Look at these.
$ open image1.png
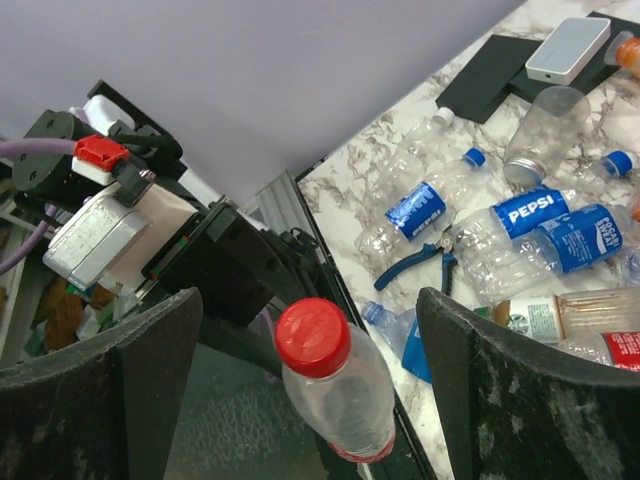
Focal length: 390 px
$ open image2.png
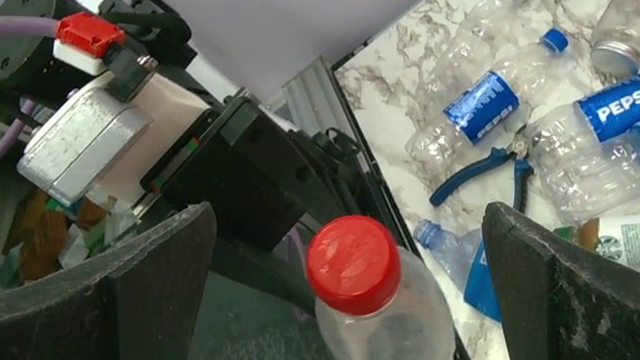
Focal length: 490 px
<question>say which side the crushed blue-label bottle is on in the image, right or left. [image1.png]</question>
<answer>right</answer>
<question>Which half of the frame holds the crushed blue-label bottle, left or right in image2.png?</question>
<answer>right</answer>
